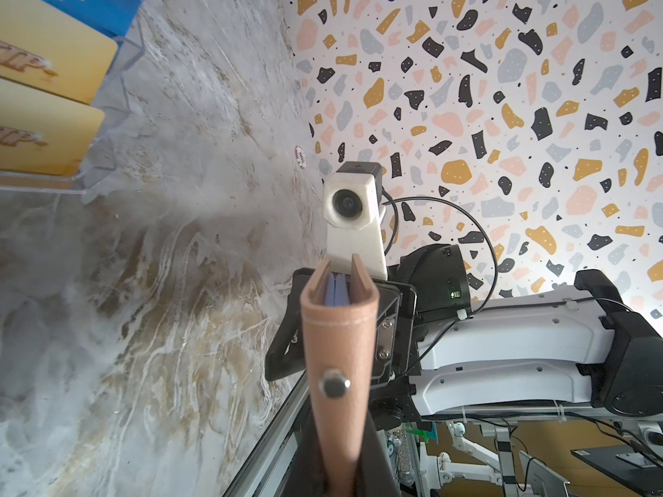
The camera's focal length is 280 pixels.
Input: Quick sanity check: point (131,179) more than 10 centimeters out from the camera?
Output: yes
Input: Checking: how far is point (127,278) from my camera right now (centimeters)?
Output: about 20.0 centimeters
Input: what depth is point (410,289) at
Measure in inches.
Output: about 8.2 inches
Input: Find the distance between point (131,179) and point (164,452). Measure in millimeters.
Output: about 189 millimeters
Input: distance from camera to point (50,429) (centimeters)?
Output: about 14.7 centimeters
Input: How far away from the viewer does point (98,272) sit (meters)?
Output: about 0.184 meters
